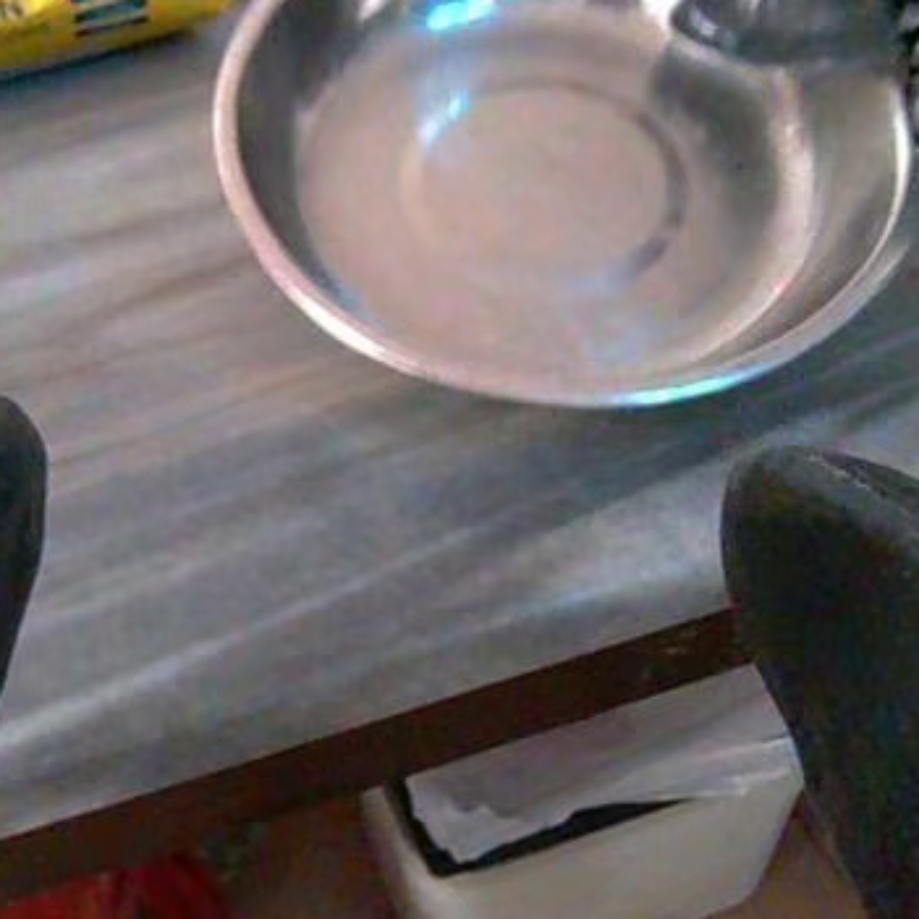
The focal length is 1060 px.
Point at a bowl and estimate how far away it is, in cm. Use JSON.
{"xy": [530, 195], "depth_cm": 27.3}
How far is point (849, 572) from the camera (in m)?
0.082
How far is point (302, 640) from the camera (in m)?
0.188
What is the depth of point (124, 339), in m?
0.276
